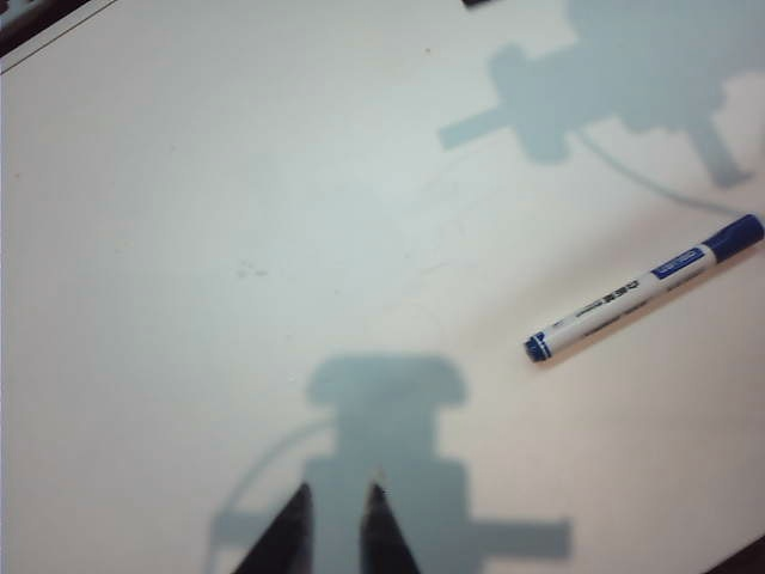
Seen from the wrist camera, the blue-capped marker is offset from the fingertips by 20 centimetres to the right.
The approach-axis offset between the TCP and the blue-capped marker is 22 centimetres.
